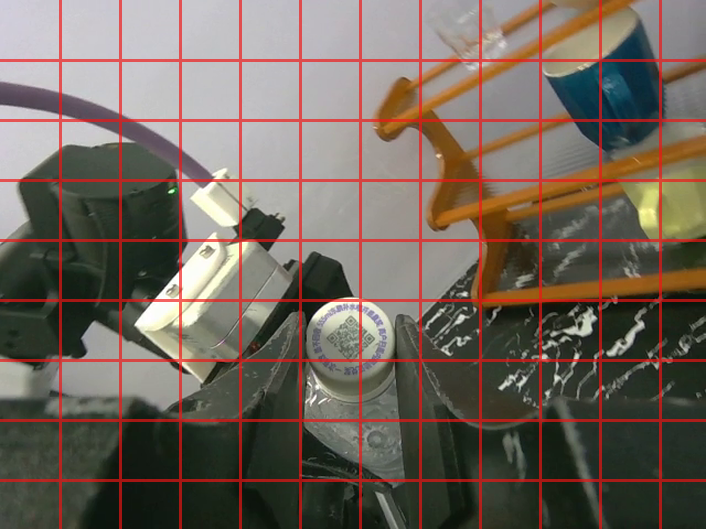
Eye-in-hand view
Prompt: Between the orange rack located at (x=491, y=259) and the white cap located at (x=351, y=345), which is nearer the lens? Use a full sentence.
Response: Of the white cap located at (x=351, y=345) and the orange rack located at (x=491, y=259), the one in front from the camera's view is the white cap.

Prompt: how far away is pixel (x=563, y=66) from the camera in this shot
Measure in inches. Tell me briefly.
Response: Measured from the camera, pixel (x=563, y=66) is 15.2 inches away.

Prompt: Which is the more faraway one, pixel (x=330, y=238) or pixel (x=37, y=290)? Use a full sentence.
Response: Between pixel (x=37, y=290) and pixel (x=330, y=238), the one that lies farther from the camera is pixel (x=330, y=238).

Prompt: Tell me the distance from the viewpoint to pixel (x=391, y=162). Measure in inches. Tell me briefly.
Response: Pixel (x=391, y=162) is at a depth of 27.2 inches.

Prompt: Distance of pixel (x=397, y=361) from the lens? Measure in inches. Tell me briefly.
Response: The distance between the lens and pixel (x=397, y=361) is 4.0 inches.

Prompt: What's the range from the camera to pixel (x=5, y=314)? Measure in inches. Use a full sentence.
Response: In this image, the depth of pixel (x=5, y=314) is roughly 9.2 inches.

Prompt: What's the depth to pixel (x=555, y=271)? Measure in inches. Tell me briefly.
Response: The image puts pixel (x=555, y=271) at a depth of 23.4 inches.

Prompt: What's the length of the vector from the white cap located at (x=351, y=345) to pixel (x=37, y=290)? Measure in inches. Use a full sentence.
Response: The distance of the white cap located at (x=351, y=345) from pixel (x=37, y=290) is about 8.3 inches.

